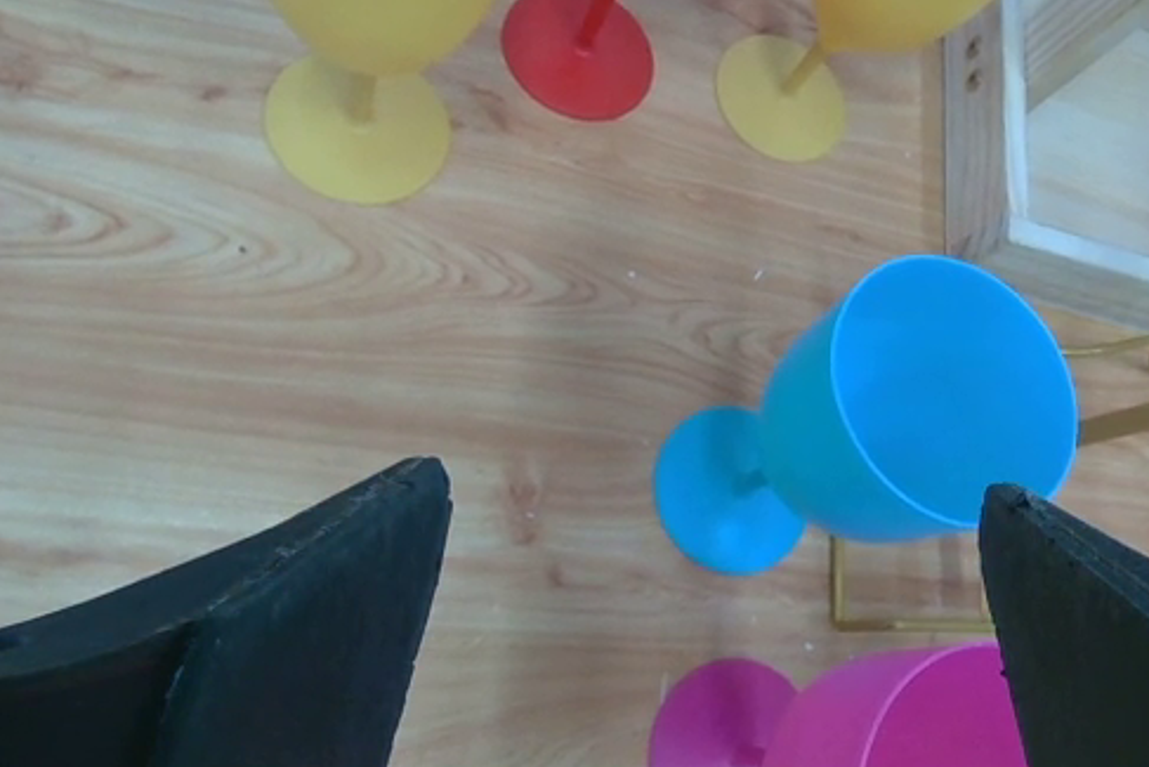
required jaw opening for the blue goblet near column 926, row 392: 2.6 in
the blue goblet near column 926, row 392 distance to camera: 12.9 in
